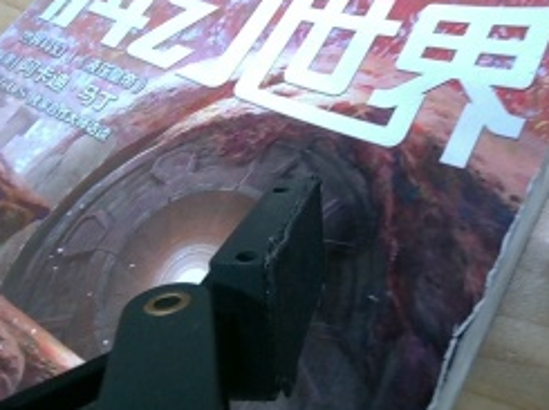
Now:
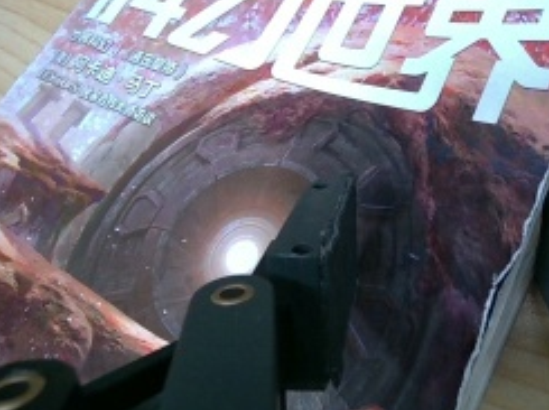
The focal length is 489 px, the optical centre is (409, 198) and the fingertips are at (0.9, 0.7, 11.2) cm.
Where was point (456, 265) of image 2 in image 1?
[416, 311]
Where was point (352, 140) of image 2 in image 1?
[315, 169]
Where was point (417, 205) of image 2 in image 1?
[380, 244]
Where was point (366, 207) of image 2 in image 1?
[326, 241]
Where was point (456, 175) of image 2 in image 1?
[420, 217]
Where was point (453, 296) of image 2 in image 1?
[412, 344]
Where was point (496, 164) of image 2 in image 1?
[462, 210]
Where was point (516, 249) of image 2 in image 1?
[479, 300]
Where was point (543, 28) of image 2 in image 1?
[515, 75]
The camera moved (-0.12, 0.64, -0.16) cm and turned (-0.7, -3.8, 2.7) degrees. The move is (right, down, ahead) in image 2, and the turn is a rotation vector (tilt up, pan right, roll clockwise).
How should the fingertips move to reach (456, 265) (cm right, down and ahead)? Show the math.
Same point in image 1: (416, 311)
Lens distortion: small
With the camera's turn undone = (416, 311) rotated by (0.7, 3.8, -2.7) degrees = (454, 304)
Parallax in y = 304 - 265 = 39 px
Pixels from centre = 304 - 198 = 106 px
Depth = (focal length * move down - pixels from centre * move ahead) / parallax = (489 * 0.64 - 106 * (-0.16)) / 39 = (312.96 - (-16.96)) / 39 = 329.92 / 39 = 8.5 cm
Right of the camera = (x - centre x) * depth / focal length = (456 - 409) * 8.5 / 489 = 0.8 cm
Down from the camera = (y - centre y) * depth / focal length = (265 - 198) * 8.5 / 489 = 1.2 cm
Offset = (right, down, depth) - fingertips = (0.8, 1.2, 8.5) - (0.9, 0.7, 11.2) = (-0.1, 0.5, -2.7) cm
Between the fingers? maybe
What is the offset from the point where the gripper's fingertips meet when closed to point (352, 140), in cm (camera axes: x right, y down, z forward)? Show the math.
Same point in image 1: (315, 169)
Lens distortion: small
With the camera's turn undone = (315, 169) rotated by (0.7, 3.8, -2.7) degrees = (347, 167)
Parallax in y = 167 - 140 = 27 px
Pixels from centre = 167 - 198 = -31 px
Depth = (focal length * move down - pixels from centre * move ahead) / parallax = (489 * 0.64 - (-31) * (-0.16)) / 27 = (312.96 - 4.96) / 27 = 308 / 27 = 11.4 cm
Right of the camera = (x - centre x) * depth / focal length = (352 - 409) * 11.4 / 489 = -1.3 cm
Down from the camera = (y - centre y) * depth / focal length = (140 - 198) * 11.4 / 489 = -1.4 cm
Offset = (right, down, depth) - fingertips = (-1.3, -1.4, 11.4) - (0.9, 0.7, 11.2) = (-2.2, -2.1, 0.2) cm
Between the fingers? no
